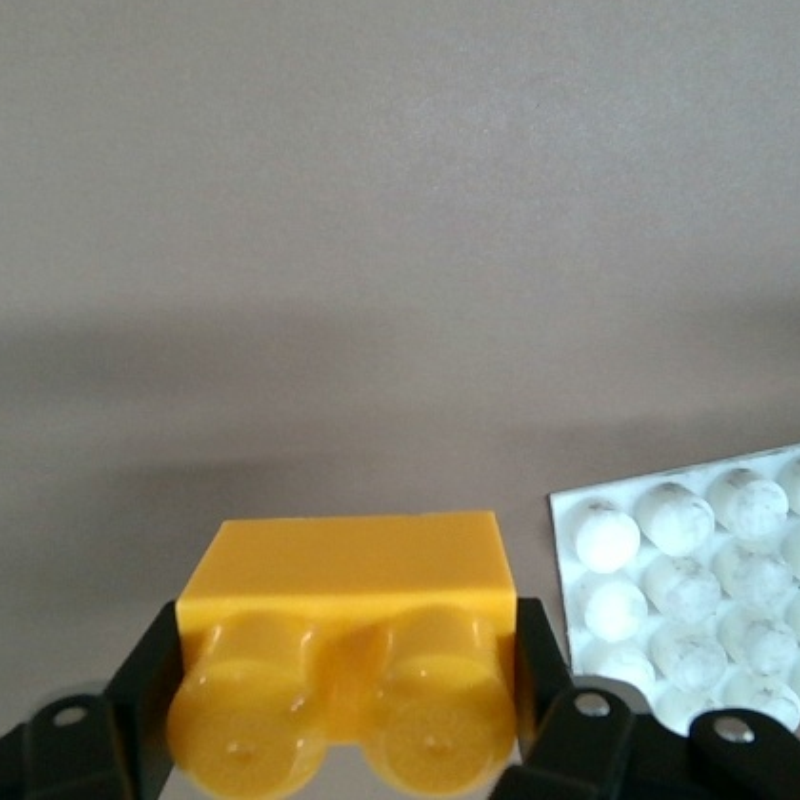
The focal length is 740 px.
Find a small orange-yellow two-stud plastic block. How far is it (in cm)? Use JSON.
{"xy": [334, 629], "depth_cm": 13.2}
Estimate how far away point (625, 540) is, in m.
0.289
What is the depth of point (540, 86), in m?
0.276
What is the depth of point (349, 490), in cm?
29.7
